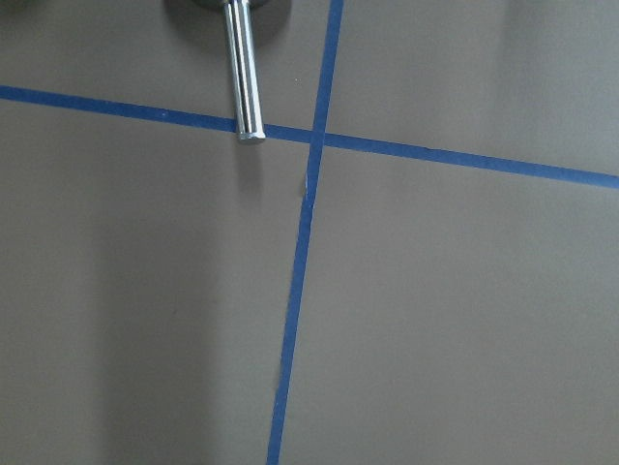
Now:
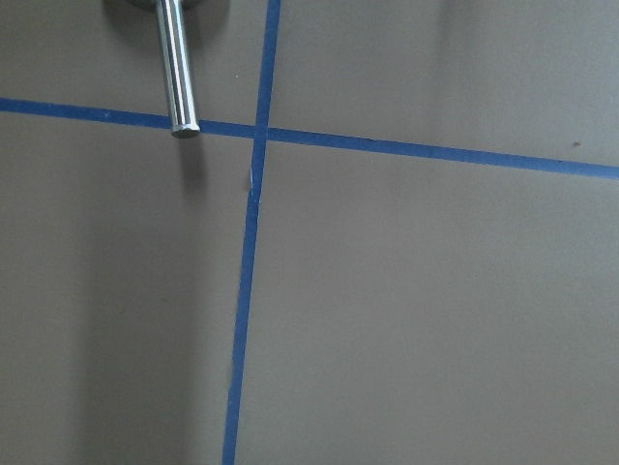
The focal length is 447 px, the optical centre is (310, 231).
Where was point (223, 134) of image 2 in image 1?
[280, 138]
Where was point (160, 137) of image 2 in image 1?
[216, 139]
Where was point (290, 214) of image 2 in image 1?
[343, 221]
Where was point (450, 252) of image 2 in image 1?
[500, 264]
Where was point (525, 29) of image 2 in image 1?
[589, 40]
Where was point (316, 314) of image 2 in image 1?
[365, 320]
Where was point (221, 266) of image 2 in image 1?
[272, 270]
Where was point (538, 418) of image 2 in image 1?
[576, 429]
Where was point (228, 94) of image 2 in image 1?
[286, 97]
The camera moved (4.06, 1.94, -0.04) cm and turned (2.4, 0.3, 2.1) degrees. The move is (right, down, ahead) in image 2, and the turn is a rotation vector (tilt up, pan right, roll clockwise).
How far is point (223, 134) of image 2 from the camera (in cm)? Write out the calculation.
Same point in image 1: (280, 138)
Lens distortion: small
Corrected for the turn = (280, 138) rotated by (-2.4, -0.3, -2.1) degrees = (275, 159)
Shift in x = 275 - 223 = 52 px
Pixels from centre = 275 - 310 = -35 px
Depth = (focal length · move right - pixels from centre · move ahead) / shift = (447 · 4.06 - (-35) · (-0.04)) / 52 = (1814.82 - 1.4) / 52 = 1813.42 / 52 = 34.9 cm
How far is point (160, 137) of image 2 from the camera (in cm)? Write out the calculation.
Same point in image 1: (216, 139)
Lens distortion: small
Corrected for the turn = (216, 139) rotated by (-2.4, -0.3, -2.1) degrees = (211, 162)
Shift in x = 211 - 160 = 51 px
Pixels from centre = 211 - 310 = -99 px
Depth = (focal length · move right - pixels from centre · move ahead) / shift = (447 · 4.06 - (-99) · (-0.04)) / 51 = (1814.82 - 3.96) / 51 = 1810.86 / 51 = 35.5 cm
